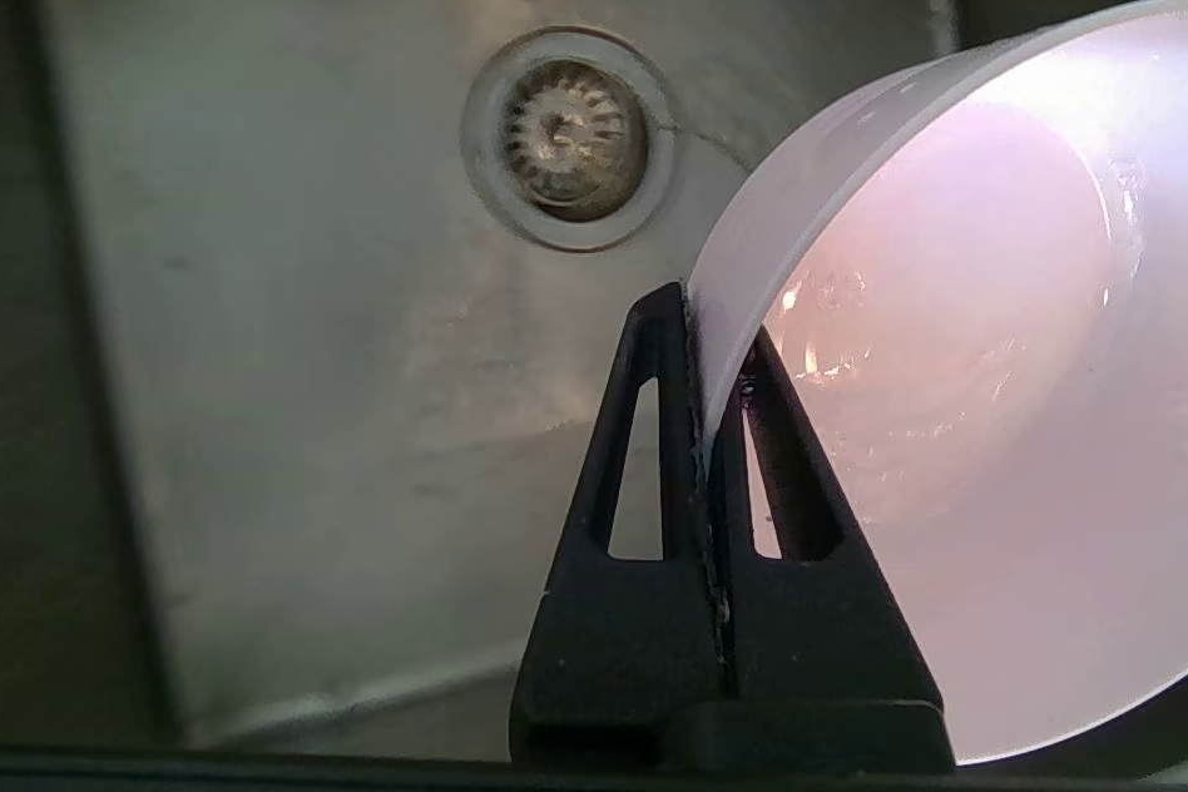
Q1. Please work out how wide the drain at column 569, row 117 is.
A1. 4.5 in

